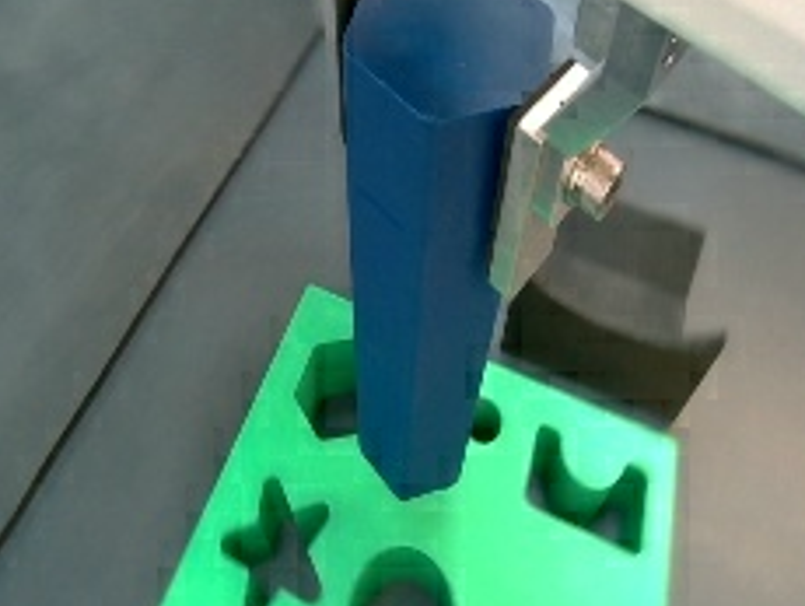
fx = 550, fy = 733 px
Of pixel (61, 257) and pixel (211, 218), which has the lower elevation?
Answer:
pixel (211, 218)
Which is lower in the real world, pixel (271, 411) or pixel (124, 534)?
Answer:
pixel (124, 534)
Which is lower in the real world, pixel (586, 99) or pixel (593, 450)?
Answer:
pixel (593, 450)
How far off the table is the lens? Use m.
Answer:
0.329
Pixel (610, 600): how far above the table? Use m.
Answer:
0.049
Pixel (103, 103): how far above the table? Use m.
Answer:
0.079
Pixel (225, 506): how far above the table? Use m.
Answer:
0.049
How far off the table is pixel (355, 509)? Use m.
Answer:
0.049
